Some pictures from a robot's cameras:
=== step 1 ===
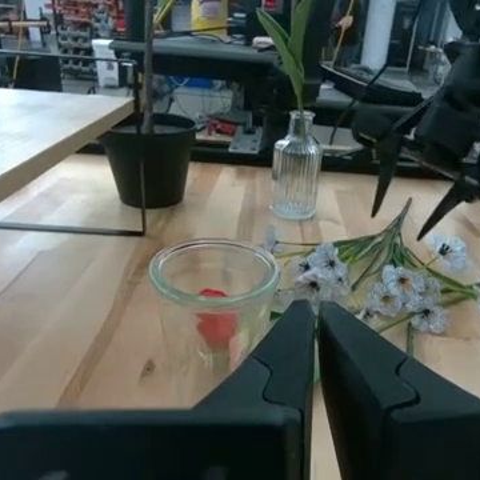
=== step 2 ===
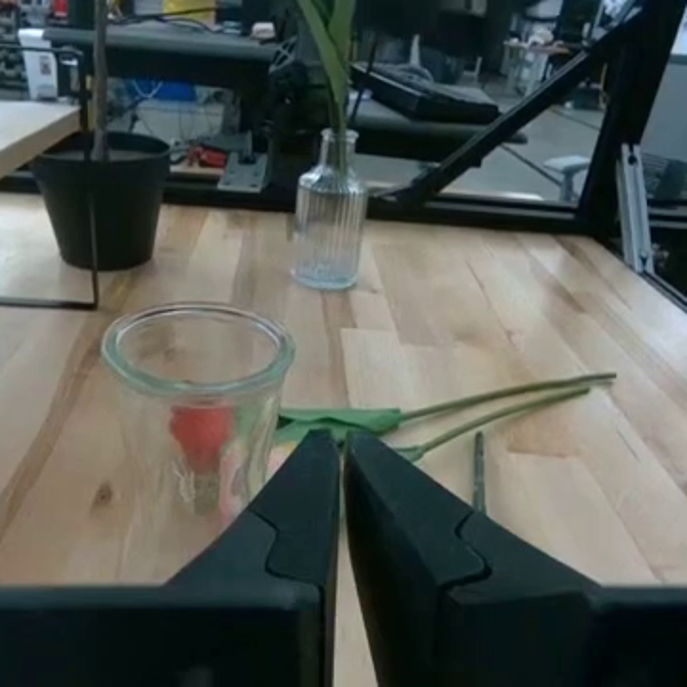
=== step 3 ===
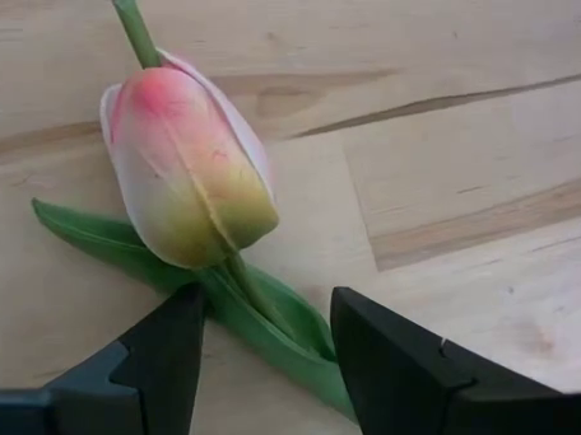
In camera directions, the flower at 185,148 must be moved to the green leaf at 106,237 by 22 mm to the left, 18 mm down and 22 mm forward.
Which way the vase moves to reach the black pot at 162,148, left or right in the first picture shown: left.
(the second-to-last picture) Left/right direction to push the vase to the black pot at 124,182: left.
